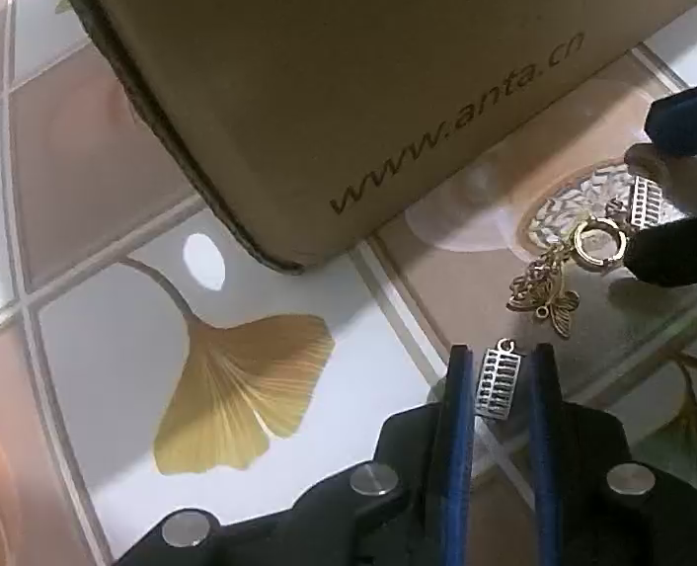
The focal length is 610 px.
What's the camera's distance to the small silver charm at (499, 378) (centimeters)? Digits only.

13

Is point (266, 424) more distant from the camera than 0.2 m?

No

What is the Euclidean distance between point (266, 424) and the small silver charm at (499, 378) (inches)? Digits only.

2

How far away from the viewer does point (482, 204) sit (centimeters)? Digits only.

15

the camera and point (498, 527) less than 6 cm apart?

No

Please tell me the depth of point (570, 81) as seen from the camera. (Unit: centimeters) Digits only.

15

